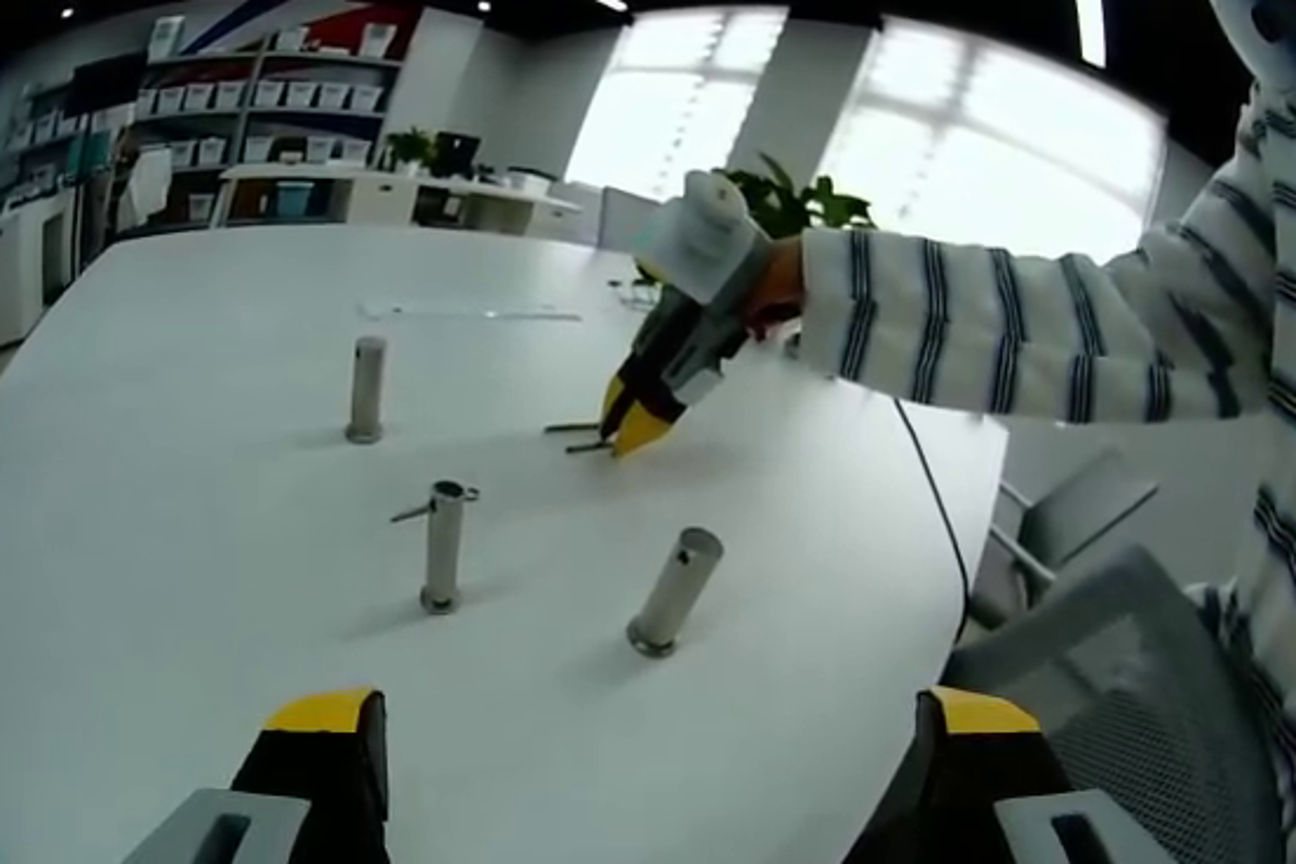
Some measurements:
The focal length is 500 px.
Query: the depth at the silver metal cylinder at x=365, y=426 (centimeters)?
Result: 27.5
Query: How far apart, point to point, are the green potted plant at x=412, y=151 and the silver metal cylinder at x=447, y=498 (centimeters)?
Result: 330.1
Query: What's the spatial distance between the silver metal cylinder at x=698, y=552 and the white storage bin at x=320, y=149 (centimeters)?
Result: 512.2
